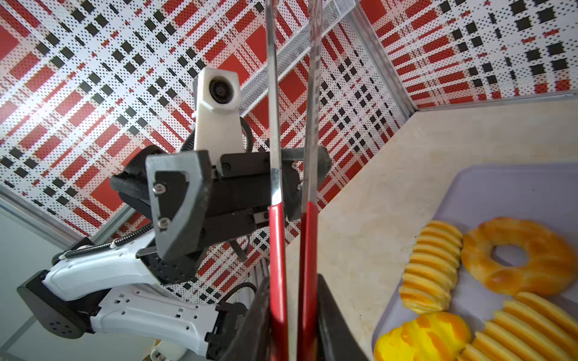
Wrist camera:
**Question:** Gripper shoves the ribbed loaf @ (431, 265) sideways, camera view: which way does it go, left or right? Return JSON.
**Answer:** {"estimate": "right"}

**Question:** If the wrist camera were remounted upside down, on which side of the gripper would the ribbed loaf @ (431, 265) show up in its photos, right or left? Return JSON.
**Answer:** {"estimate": "left"}

